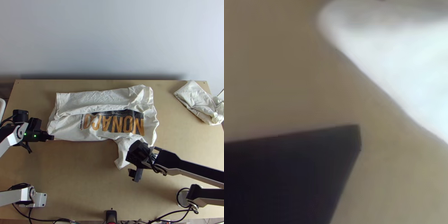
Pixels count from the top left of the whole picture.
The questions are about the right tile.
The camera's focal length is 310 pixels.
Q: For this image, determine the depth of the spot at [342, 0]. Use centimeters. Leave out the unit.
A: 15.0
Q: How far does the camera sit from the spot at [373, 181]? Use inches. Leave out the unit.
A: 5.7
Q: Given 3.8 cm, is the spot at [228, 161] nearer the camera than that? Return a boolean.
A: False
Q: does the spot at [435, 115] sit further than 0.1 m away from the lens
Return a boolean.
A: True
